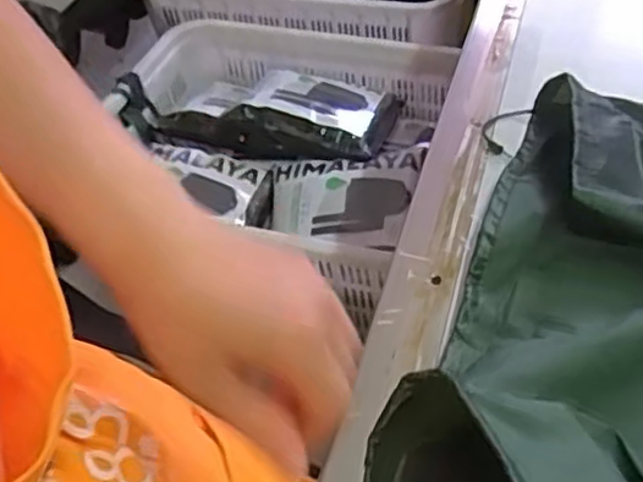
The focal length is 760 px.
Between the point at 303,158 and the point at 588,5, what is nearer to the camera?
the point at 588,5

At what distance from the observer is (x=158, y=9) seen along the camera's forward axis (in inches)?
68.30

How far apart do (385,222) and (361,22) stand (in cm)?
52.7

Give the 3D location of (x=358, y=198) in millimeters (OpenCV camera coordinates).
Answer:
(68, -74, 1326)

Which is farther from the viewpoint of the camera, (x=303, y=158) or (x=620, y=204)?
(x=303, y=158)

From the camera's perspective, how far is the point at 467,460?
385mm

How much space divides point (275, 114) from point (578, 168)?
0.95 m

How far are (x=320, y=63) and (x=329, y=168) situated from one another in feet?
0.99

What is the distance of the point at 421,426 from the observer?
38.9 centimetres

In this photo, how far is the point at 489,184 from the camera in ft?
1.91

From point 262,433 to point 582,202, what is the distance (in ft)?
0.97

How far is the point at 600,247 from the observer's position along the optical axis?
500 mm

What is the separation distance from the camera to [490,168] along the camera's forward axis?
0.59m

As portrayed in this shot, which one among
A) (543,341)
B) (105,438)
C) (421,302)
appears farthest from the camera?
(421,302)

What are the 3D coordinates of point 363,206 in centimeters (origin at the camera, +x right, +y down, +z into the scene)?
(7.6, -6.1, 131.7)

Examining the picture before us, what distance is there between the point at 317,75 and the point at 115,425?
4.217 feet

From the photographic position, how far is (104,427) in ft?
1.06

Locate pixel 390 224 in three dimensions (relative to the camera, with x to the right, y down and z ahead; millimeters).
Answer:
(119, -28, 1283)

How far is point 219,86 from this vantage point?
1.61 metres

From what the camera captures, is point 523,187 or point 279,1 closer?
point 523,187

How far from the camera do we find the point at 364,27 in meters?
1.60

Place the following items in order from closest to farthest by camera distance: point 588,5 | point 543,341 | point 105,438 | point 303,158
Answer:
point 105,438, point 543,341, point 588,5, point 303,158

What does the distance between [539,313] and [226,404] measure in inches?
10.33
